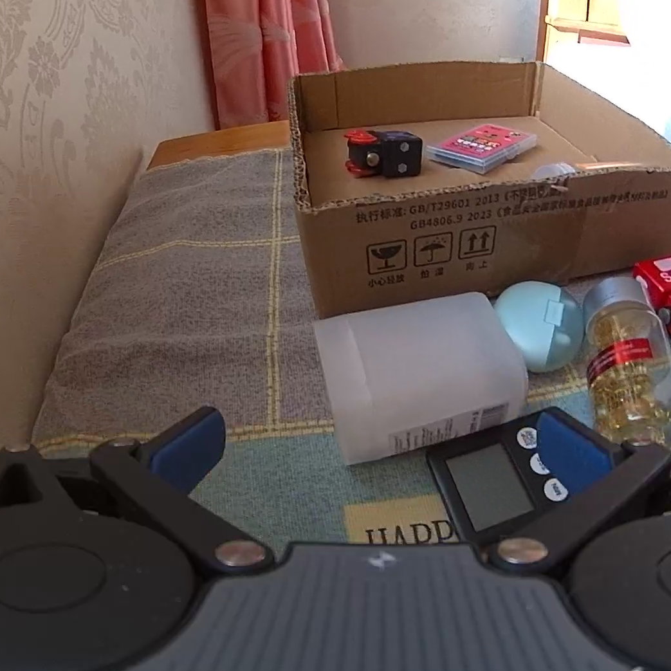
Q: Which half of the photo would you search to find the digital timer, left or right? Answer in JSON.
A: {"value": "right"}
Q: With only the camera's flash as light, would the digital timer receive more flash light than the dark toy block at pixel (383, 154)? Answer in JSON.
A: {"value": "yes"}
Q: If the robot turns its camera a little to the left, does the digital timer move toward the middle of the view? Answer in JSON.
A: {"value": "no"}
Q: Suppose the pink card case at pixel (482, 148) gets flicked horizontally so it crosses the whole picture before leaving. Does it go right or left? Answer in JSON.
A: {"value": "left"}
